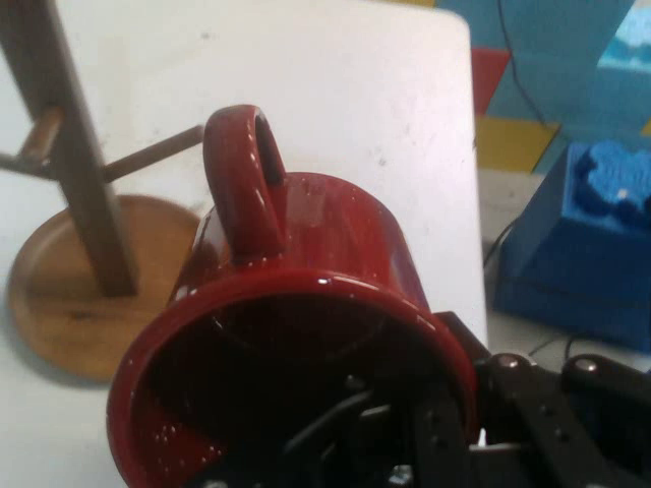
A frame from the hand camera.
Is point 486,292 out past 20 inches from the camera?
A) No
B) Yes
B
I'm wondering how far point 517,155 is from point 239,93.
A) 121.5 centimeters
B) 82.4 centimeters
B
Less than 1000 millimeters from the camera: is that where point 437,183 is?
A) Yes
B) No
A
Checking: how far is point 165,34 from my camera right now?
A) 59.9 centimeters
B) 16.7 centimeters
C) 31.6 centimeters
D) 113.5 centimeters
A
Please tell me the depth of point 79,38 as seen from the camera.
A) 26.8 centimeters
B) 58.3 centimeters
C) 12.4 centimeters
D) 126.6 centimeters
B
